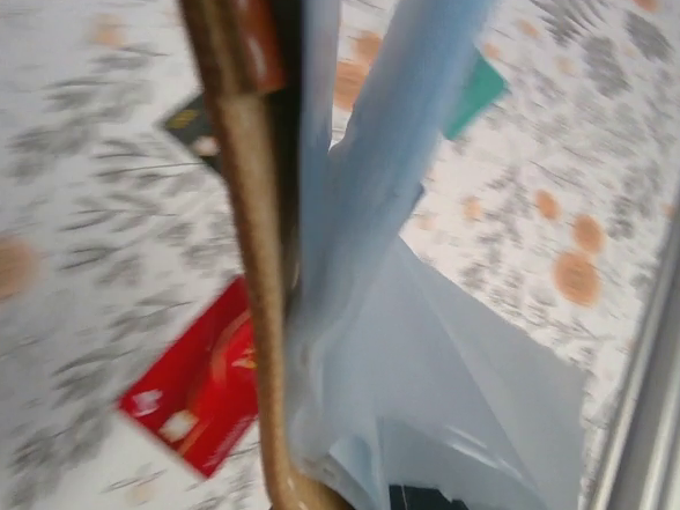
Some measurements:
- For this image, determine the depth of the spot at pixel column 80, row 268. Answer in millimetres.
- 236 mm
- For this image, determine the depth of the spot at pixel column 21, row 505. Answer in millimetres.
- 199 mm
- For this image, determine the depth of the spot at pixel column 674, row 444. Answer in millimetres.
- 320 mm
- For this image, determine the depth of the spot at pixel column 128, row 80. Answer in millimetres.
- 275 mm
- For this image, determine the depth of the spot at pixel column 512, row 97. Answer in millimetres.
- 379 mm
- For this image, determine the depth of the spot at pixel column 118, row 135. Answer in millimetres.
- 263 mm
